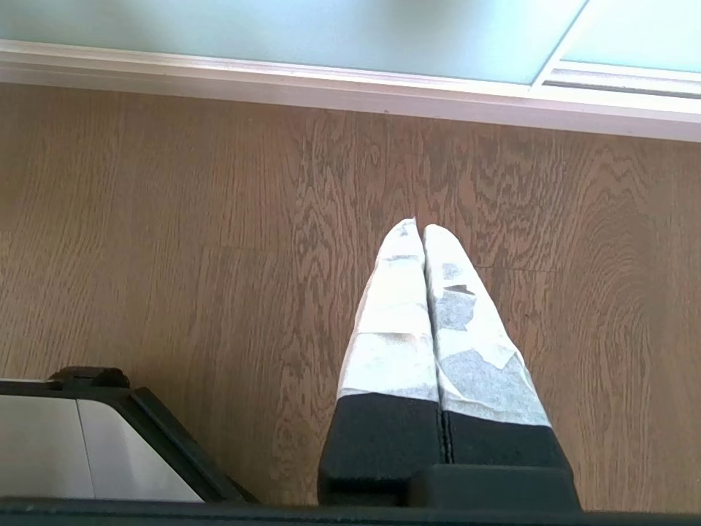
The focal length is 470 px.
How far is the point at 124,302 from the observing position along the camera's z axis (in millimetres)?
673

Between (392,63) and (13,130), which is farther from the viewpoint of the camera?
(13,130)

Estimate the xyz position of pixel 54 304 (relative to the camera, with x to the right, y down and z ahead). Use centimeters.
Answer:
(-41.3, 5.8, 67.3)

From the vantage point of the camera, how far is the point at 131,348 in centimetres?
66.3

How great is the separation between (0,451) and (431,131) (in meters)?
0.625

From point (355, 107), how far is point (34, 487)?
1.918 ft

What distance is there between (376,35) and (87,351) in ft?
1.854

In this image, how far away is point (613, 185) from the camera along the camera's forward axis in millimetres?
691

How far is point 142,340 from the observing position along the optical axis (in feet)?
2.180

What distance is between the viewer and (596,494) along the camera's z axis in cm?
62.9

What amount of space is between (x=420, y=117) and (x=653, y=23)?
0.317 metres

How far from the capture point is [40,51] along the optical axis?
657 millimetres

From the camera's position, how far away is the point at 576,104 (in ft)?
2.128

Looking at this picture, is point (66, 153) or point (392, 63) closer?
point (392, 63)

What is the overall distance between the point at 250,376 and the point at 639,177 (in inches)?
25.57

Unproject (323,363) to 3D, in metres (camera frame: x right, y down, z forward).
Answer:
(-0.037, 0.140, 0.657)

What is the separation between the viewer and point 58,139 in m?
0.711

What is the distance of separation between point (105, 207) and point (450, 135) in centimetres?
51.7

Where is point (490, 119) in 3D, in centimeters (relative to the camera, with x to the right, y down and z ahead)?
(21.1, -21.7, 69.8)

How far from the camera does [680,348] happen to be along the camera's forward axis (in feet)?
2.159
